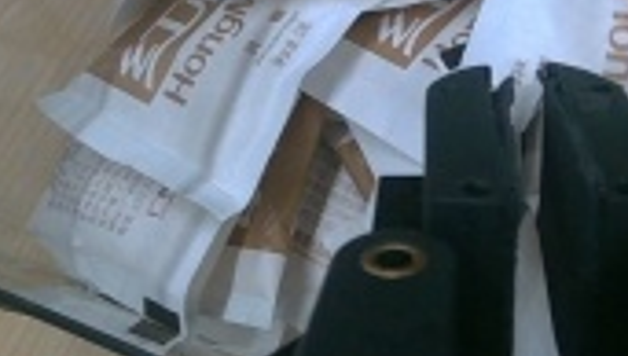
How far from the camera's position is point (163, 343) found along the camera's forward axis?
147 millimetres

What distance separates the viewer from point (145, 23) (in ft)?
0.52

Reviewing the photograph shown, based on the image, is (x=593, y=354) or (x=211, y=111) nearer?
(x=593, y=354)

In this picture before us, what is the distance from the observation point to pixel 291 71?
0.14m

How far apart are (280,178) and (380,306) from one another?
86mm

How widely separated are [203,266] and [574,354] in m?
0.08

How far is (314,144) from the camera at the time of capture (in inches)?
6.04

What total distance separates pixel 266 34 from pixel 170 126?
2.4 centimetres

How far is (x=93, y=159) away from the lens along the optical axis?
0.536 feet

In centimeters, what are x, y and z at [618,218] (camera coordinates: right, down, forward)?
(2.9, 0.4, 7.3)

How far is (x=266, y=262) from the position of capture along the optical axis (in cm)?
14.7

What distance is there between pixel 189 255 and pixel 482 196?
0.253 ft

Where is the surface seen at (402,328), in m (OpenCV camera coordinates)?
(0.007, 0.011, 0.062)

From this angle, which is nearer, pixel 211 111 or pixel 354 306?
pixel 354 306

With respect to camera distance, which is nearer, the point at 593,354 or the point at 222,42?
the point at 593,354

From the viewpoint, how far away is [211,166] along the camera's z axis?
0.466 ft

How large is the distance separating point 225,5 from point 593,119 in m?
0.09

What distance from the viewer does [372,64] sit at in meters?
0.14

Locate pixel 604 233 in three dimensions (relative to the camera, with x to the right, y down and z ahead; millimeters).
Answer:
(28, 5, 73)

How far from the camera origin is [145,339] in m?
0.15

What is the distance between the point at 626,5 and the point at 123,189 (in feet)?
0.32
